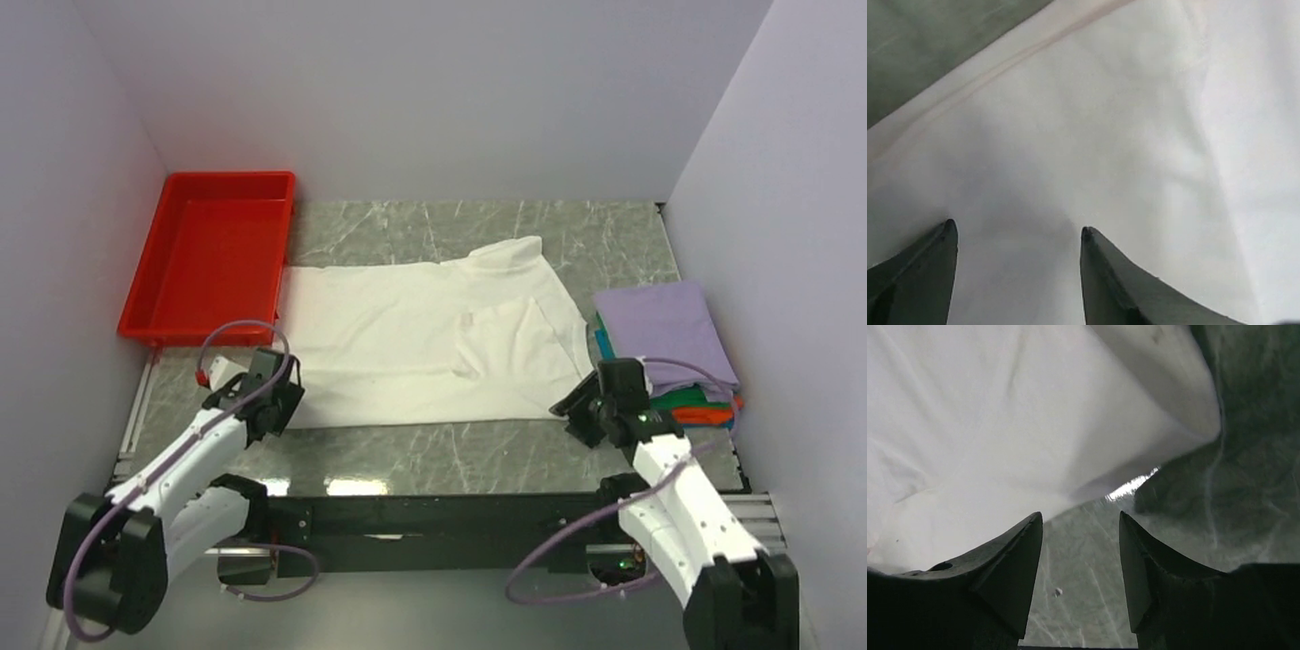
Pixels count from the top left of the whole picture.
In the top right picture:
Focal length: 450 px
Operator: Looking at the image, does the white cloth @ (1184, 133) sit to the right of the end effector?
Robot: Yes
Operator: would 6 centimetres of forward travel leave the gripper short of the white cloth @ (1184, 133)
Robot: No
